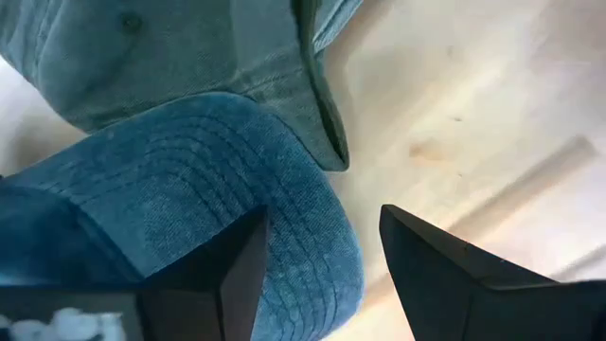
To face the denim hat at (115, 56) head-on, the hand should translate 0.09 meters to the left and 0.06 meters up.
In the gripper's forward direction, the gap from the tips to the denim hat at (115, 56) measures 0.05 meters.
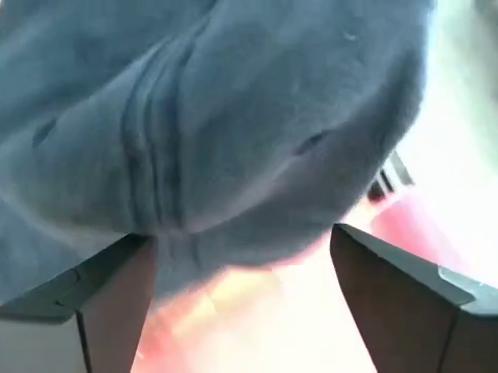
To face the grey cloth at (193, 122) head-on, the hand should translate 0.02 meters to the left and 0.04 meters up.
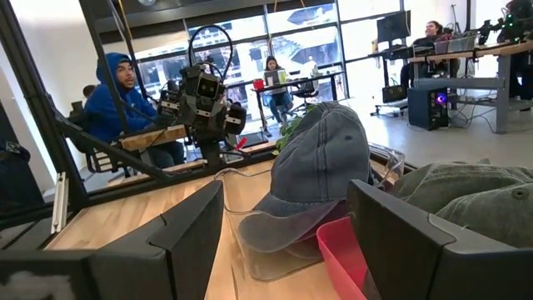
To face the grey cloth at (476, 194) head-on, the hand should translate 0.17 meters to the right and 0.06 meters down.
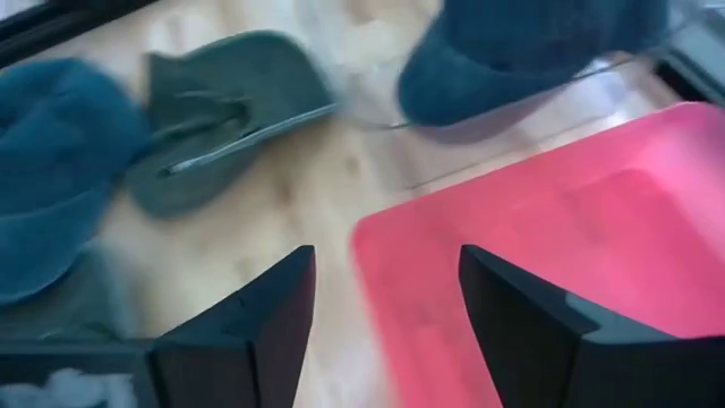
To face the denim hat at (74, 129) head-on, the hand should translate 0.27 meters to the left and 0.00 meters up.
